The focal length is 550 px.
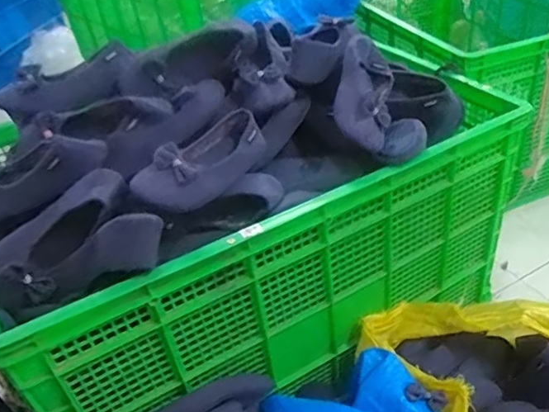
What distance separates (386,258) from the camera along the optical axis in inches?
41.48

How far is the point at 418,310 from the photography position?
44.76 inches

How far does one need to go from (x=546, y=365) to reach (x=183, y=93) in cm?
82.9

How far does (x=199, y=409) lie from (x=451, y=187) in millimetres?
624

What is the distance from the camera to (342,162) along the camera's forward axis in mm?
1007

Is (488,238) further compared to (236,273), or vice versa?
(488,238)

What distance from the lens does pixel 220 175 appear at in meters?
0.87

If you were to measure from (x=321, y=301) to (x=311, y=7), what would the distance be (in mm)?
812

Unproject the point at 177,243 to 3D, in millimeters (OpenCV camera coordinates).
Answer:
(-147, 64, 890)

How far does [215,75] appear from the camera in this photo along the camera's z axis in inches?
41.66

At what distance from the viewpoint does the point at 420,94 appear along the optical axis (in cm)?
106.0

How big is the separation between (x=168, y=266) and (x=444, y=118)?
25.90 inches

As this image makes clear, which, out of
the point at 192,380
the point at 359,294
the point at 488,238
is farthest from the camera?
the point at 488,238

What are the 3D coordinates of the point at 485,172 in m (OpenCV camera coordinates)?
(0.438, -0.067, 1.098)

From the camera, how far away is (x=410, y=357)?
1.11 metres

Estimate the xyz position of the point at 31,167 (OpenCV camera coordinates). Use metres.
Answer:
(-0.360, -0.052, 0.902)

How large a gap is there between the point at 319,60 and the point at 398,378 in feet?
1.97

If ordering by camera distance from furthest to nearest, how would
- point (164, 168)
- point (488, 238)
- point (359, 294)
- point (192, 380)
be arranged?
point (488, 238)
point (359, 294)
point (192, 380)
point (164, 168)

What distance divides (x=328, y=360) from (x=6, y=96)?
75.2 centimetres

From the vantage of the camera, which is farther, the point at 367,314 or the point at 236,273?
the point at 367,314

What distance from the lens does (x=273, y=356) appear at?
1007 millimetres

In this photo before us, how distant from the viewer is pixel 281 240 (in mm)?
879

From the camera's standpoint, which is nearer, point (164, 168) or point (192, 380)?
point (164, 168)
